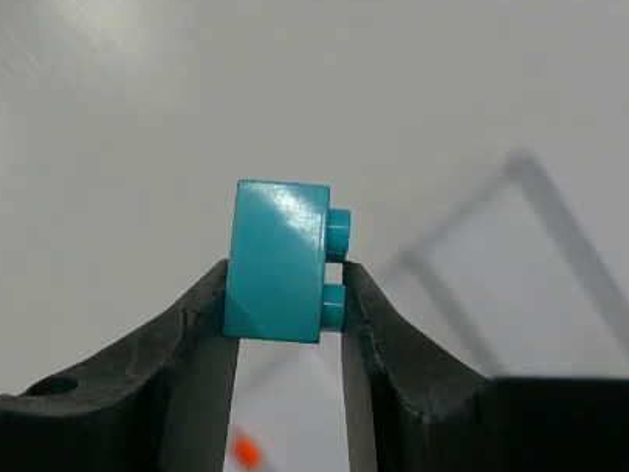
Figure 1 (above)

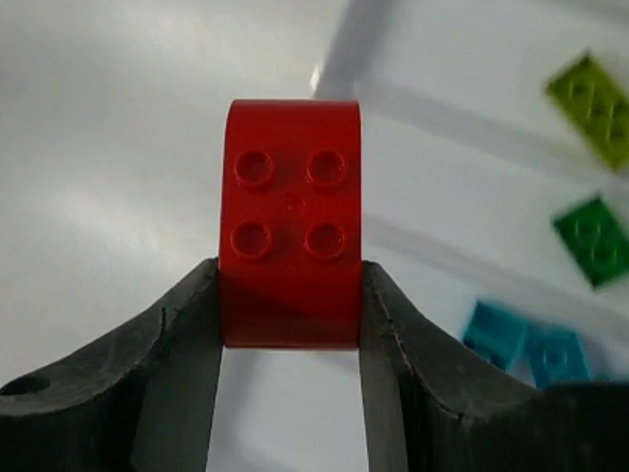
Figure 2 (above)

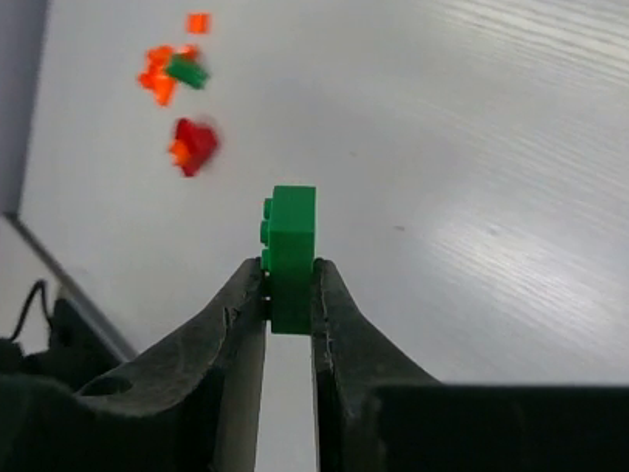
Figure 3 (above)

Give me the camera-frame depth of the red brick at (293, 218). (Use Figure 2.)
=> 5.4 in.
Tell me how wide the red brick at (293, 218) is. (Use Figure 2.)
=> 1.2 in.
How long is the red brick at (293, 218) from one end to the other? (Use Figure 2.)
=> 2.3 in.
